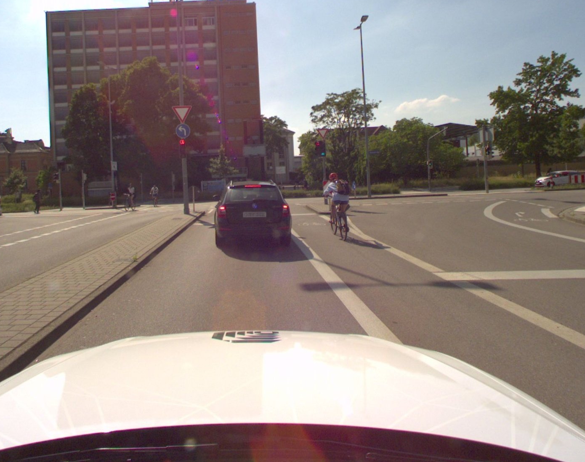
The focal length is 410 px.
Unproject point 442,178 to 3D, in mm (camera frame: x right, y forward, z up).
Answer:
(19170, 56109, 7037)

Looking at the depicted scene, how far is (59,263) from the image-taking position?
6717 mm

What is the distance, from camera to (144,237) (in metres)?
9.71

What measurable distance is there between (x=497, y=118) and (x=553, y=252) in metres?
50.3

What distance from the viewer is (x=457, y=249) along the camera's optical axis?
889 centimetres

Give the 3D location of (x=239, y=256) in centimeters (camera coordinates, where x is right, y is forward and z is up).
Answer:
(-109, 809, -48)

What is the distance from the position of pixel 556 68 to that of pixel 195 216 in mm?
55128

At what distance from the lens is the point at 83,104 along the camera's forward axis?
4905 cm

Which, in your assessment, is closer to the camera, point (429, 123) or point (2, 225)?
point (2, 225)

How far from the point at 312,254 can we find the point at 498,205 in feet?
42.8

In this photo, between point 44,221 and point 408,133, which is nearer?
point 44,221

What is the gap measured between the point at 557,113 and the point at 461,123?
83.9 ft

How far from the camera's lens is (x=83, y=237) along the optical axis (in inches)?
433

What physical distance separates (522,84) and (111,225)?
56.0 metres

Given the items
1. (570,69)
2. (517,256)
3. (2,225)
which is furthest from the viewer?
(570,69)

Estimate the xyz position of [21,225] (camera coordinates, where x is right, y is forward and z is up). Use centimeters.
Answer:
(-1228, 1711, 18)

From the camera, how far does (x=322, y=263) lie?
7433mm

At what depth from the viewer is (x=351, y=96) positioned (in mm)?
69207

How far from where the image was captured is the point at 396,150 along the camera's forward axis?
46882 mm

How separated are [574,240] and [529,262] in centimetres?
315

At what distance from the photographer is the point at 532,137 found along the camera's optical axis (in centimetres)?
4814

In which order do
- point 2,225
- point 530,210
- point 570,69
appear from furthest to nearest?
point 570,69 > point 2,225 > point 530,210

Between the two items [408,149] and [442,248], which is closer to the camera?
[442,248]
